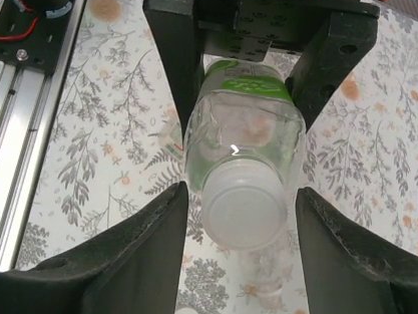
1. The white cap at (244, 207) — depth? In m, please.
0.154
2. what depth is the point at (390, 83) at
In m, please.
0.698
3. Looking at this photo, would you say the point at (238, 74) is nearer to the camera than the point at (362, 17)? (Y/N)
N
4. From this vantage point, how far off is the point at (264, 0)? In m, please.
0.179
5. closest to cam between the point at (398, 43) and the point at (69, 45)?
point at (69, 45)
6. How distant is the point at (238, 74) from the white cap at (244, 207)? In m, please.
0.082
